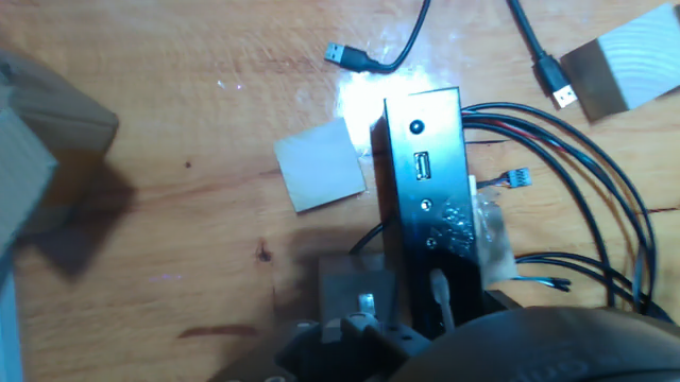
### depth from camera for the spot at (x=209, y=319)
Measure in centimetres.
36.4 cm

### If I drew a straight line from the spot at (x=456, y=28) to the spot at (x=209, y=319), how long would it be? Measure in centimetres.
28.1 cm

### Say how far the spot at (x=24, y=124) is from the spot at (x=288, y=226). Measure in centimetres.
17.7 cm

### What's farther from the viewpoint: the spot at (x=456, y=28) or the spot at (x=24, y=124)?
the spot at (x=456, y=28)

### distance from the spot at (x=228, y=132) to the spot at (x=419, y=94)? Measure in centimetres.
15.3 cm

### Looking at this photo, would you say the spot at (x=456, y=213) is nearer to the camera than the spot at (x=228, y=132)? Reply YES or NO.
YES

